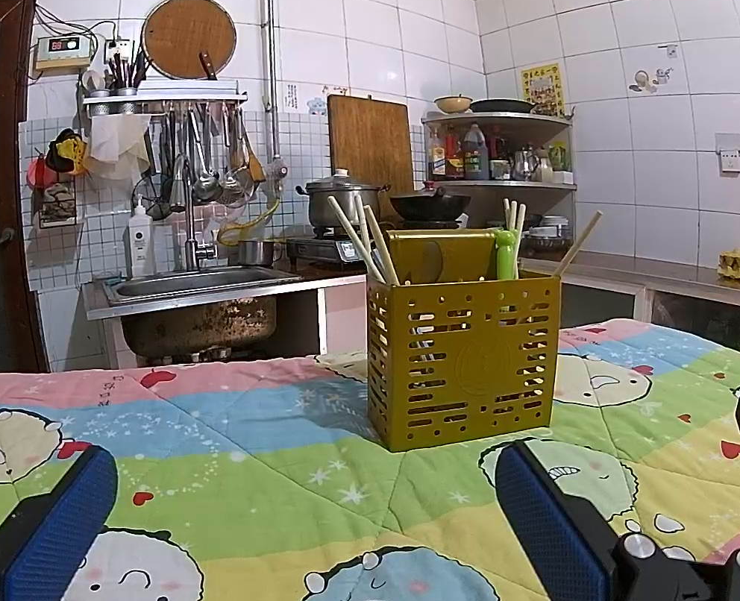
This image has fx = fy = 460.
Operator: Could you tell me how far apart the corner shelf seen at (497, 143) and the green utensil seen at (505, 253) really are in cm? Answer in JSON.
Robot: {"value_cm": 190.7}
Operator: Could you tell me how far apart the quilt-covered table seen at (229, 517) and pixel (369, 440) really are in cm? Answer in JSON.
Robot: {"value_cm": 13.6}
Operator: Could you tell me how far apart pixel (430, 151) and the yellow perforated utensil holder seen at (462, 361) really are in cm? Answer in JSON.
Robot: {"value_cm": 196.3}
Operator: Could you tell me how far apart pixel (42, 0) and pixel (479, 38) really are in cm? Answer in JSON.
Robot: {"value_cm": 221.4}
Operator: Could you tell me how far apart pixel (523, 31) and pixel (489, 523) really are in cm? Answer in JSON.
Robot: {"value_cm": 255.1}
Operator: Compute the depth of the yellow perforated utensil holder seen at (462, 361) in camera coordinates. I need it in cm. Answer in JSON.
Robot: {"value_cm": 34.2}
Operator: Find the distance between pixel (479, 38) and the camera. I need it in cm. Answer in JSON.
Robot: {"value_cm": 231.9}
